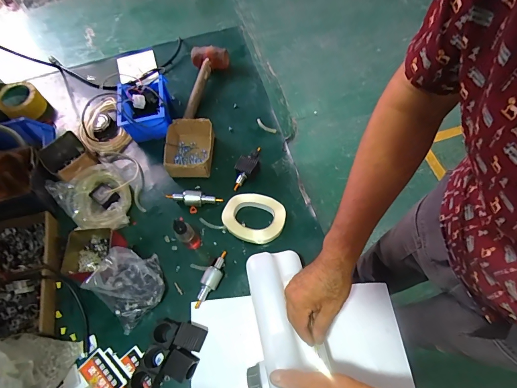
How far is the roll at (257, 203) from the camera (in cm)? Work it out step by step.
Edge pixels: (221, 218), (286, 218)
Actual size: about 13.8 cm
Size in the image = 286 - 221 = 65 px
Focal length: about 310 px
Distance = focal length * actual size / size in the image = 310 * 13.8 / 65 = 65.8 cm
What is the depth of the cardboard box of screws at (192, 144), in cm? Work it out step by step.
Edge pixels: (189, 119), (189, 178)
Actual size: about 13.9 cm
Size in the image = 178 - 119 = 59 px
Distance = focal length * actual size / size in the image = 310 * 13.9 / 59 = 73.0 cm
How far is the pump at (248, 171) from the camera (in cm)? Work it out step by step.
Edge pixels: (259, 147), (234, 190)
Actual size: about 11.4 cm
Size in the image = sqrt((259 - 234)^2 + (190 - 147)^2) = 50 px
Distance = focal length * actual size / size in the image = 310 * 11.4 / 50 = 70.7 cm
